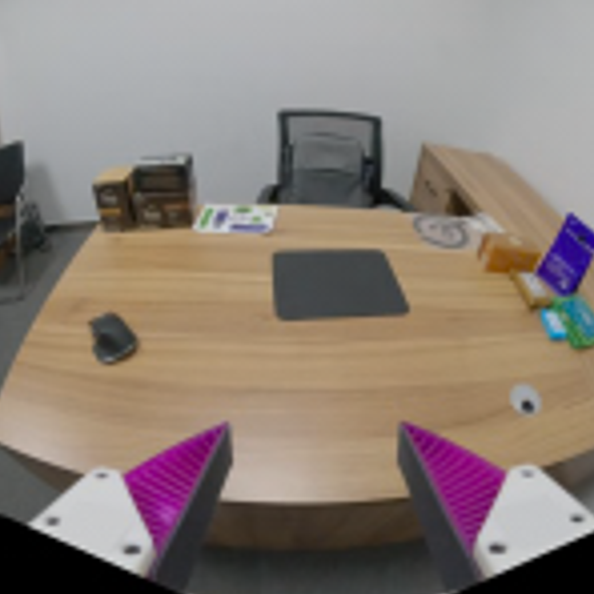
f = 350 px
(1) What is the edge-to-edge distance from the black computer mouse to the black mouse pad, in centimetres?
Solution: 25.5 centimeters
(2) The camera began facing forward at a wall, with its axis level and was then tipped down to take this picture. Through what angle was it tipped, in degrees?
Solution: 43°
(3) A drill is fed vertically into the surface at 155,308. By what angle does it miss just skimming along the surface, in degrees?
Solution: 90°
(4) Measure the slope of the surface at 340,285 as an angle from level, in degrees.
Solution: 0°
